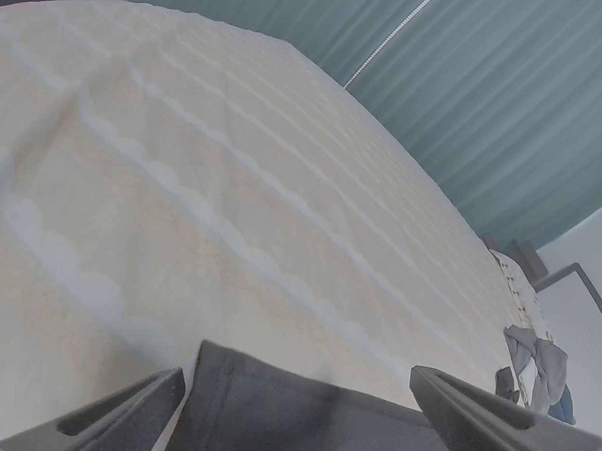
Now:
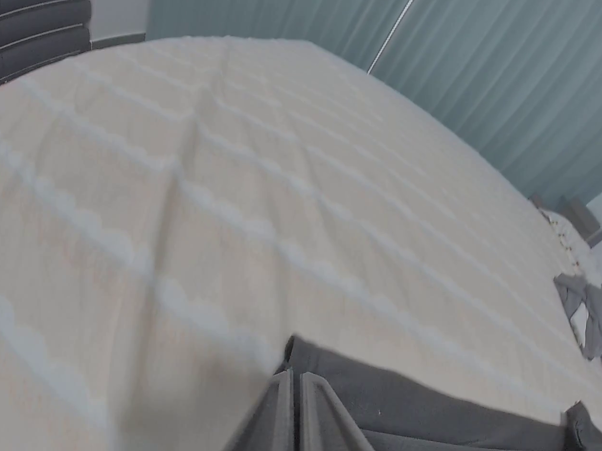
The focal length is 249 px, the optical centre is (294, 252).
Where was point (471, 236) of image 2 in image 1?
[431, 291]
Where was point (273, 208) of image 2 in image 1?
[141, 252]
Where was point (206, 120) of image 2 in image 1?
[99, 99]
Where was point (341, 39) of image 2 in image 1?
[322, 47]
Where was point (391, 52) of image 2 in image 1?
[371, 70]
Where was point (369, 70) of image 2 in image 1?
[345, 85]
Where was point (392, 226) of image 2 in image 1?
[337, 284]
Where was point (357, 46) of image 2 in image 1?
[338, 58]
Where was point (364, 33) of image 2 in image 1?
[348, 46]
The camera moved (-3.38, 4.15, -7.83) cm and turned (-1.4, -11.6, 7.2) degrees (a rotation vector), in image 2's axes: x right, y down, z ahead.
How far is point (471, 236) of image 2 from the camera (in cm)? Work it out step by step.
Same point in image 1: (431, 291)
Lens distortion: too large to triangulate
Depth by eye ≈ 33.5 cm
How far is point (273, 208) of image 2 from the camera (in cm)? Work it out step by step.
Same point in image 1: (141, 252)
Lens distortion: too large to triangulate
Depth by eye ≈ 20.2 cm
